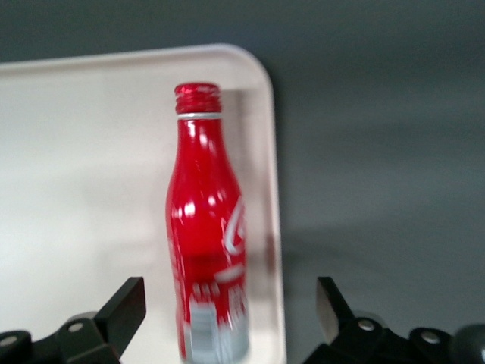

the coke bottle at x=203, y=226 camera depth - 0.175 meters.
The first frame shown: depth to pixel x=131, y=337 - 0.125 meters.
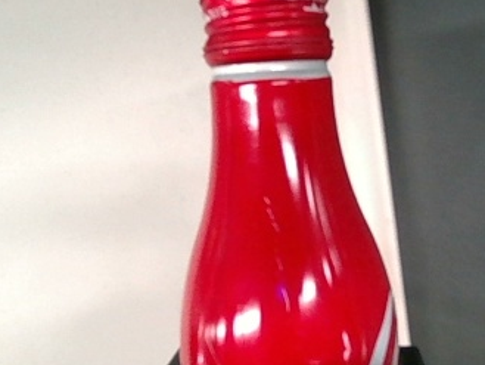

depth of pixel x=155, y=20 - 0.259 meters.
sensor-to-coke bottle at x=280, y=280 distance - 0.120 meters.
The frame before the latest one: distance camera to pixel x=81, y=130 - 0.221 meters.
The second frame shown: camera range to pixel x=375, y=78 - 0.241 meters.
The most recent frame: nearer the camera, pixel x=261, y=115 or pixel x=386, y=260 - Pixel x=261, y=115.
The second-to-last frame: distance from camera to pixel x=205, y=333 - 0.185 meters.
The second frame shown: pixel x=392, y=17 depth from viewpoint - 0.239 meters.
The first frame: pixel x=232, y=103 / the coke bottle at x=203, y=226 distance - 0.094 meters.
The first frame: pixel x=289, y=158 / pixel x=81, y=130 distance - 0.160 meters.
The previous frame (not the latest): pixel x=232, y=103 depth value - 0.213 meters.
